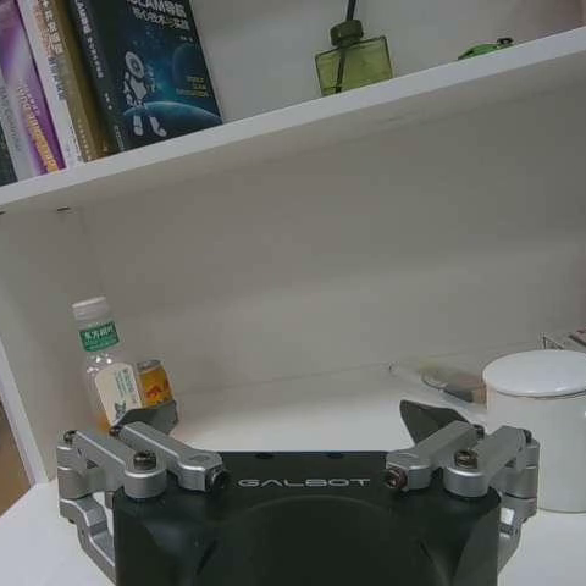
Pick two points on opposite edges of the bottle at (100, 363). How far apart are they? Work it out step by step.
Physical size ≈ 4.5 cm
Edges: (85, 368), (125, 357)
Size in pixels = sqrt((125 - 85)^2 + (368 - 357)^2) = 41 px
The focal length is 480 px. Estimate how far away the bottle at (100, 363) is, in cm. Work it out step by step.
Depth = focal length * physical size / size in pixels = 480 * 4.5 / 41 = 52.7 cm
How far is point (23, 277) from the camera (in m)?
0.585
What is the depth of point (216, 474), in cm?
13.8
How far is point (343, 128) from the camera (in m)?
0.508
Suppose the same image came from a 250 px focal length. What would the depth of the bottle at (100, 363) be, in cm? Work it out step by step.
Depth = focal length * physical size / size in pixels = 250 * 4.5 / 41 = 27.4 cm
